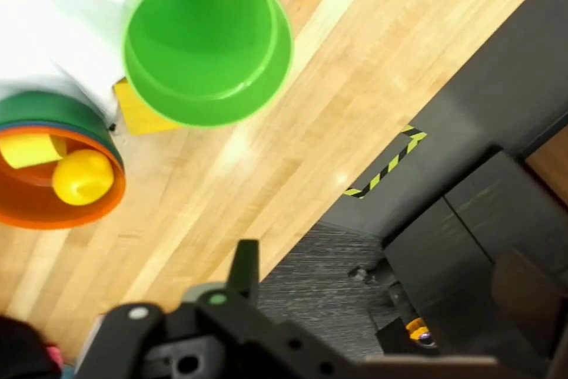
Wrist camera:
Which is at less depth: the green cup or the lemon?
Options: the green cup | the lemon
the green cup
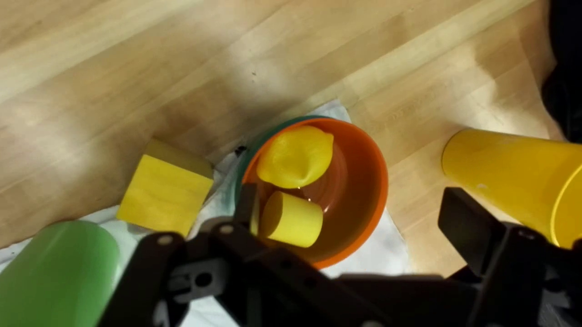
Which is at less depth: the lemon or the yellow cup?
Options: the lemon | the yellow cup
the lemon
